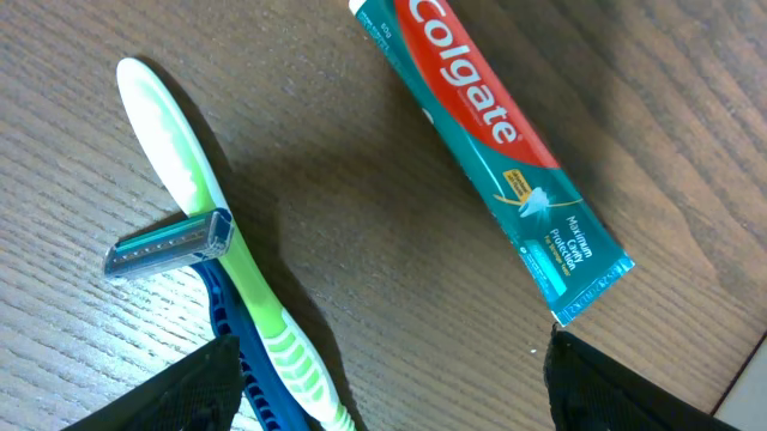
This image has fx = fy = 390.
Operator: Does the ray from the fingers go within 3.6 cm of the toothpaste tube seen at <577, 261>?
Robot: No
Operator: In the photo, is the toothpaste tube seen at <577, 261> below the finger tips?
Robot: No
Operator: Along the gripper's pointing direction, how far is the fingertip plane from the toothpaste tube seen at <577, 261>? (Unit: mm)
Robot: 41
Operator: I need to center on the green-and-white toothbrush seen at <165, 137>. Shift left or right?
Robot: left
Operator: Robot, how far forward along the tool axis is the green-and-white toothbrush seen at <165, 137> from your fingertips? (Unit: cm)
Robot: 3.5
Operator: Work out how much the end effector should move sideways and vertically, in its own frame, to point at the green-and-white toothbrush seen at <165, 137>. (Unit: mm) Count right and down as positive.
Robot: [-60, -45]
